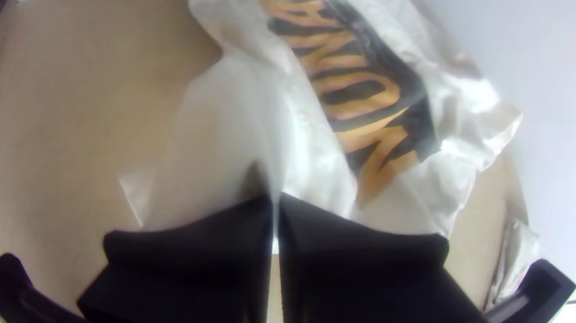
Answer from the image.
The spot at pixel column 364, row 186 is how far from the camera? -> about 0.198 metres
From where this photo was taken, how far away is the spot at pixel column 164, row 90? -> about 0.185 metres
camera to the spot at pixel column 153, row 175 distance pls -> about 0.168 metres
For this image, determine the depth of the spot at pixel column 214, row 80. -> about 0.187 metres
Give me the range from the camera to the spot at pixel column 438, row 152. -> about 0.224 metres
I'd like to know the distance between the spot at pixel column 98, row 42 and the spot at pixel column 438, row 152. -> about 0.374 metres
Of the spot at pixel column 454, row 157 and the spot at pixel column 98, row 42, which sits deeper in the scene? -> the spot at pixel column 454, row 157
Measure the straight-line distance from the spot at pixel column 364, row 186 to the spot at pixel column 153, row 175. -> about 0.169 metres
